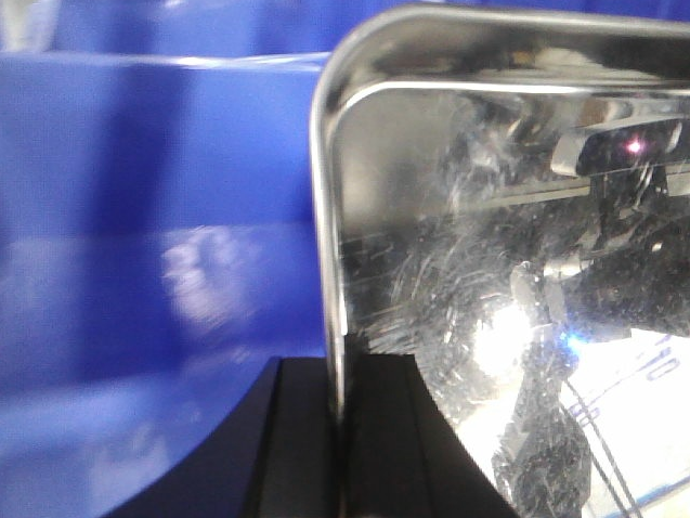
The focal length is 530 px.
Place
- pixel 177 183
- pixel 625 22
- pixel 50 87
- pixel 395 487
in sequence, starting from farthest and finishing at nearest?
pixel 177 183 > pixel 50 87 > pixel 625 22 > pixel 395 487

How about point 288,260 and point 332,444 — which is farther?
point 288,260

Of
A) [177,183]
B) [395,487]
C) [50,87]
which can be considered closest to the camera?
[395,487]

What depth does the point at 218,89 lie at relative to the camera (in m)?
0.41

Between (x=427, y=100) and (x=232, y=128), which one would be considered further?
(x=232, y=128)

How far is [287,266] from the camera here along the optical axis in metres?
0.50

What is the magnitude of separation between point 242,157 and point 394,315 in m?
0.34

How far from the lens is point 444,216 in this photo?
0.16m

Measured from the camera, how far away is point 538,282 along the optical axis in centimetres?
16.7

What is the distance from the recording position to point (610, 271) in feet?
0.59

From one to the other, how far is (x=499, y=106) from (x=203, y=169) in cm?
34.3

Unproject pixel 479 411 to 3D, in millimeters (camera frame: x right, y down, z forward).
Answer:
(39, 44, 157)

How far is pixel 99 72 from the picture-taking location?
14.38 inches

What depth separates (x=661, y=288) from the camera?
18.8 cm

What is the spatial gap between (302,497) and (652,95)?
0.17 meters

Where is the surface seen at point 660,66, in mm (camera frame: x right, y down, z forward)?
(100, -61, 171)

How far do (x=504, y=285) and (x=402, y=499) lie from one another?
104mm

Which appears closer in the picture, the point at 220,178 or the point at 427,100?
the point at 427,100

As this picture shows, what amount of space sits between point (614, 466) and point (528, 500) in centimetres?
3.9

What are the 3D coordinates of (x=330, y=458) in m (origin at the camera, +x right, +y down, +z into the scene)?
(-0.002, 0.030, 0.082)

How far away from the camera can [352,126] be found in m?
0.15

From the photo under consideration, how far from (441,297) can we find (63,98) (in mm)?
335

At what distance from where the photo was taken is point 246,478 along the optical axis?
6.9 cm
